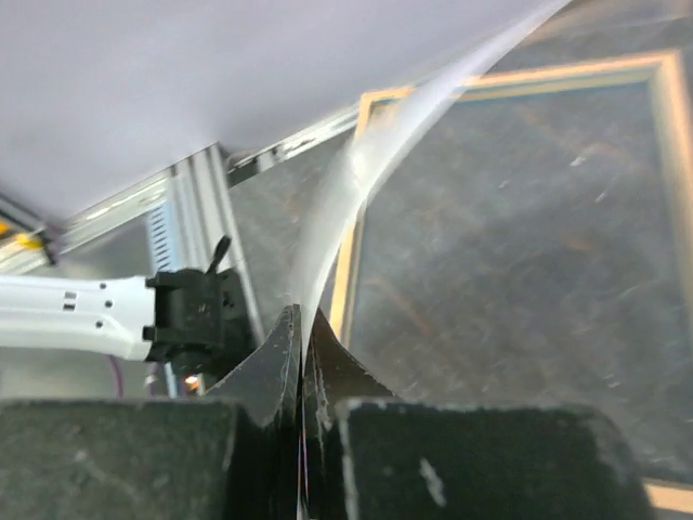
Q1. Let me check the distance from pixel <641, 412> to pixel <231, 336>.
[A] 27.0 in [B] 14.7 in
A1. B

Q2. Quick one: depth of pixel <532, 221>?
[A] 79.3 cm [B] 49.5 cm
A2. B

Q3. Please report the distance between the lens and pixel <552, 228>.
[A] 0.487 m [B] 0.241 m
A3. A

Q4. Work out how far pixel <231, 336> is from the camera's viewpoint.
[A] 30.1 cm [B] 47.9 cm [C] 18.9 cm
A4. B

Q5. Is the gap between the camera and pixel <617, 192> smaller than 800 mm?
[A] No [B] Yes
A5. B

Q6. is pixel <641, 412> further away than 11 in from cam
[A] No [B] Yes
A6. B

